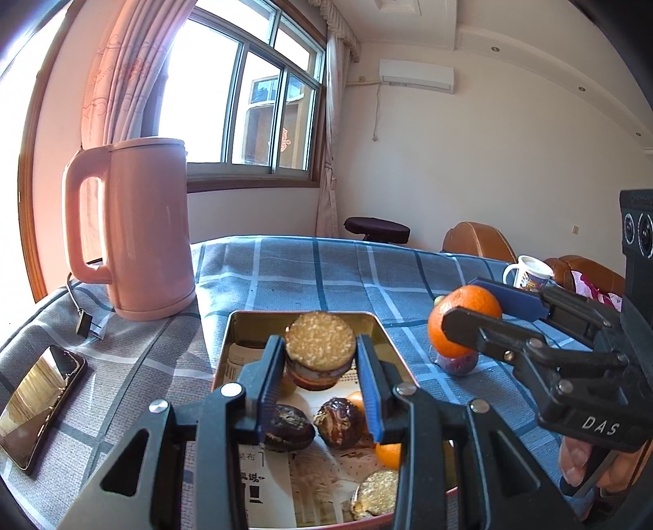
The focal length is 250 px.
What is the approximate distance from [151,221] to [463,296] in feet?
1.052

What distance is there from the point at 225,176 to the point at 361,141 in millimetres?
1685

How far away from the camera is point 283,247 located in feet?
1.439

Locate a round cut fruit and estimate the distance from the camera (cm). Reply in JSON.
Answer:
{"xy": [319, 345], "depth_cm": 11.1}

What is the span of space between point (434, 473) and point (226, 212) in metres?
1.489

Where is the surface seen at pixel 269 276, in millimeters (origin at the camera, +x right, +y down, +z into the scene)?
(-79, -5, 397)

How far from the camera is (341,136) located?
7.859 feet

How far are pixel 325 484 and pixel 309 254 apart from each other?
14.38 inches

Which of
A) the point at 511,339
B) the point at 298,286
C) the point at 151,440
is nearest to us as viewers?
the point at 151,440

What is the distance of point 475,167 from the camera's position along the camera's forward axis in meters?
1.963

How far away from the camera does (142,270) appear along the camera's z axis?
0.255 metres

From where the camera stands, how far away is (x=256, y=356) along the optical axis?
0.794 feet

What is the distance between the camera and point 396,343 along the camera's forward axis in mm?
288

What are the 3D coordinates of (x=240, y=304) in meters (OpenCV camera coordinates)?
(-0.105, 0.034, 0.319)

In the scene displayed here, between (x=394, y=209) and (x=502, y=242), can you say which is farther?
(x=394, y=209)

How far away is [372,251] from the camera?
0.469 metres

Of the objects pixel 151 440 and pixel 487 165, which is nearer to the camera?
pixel 151 440

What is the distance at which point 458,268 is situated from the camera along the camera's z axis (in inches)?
19.09
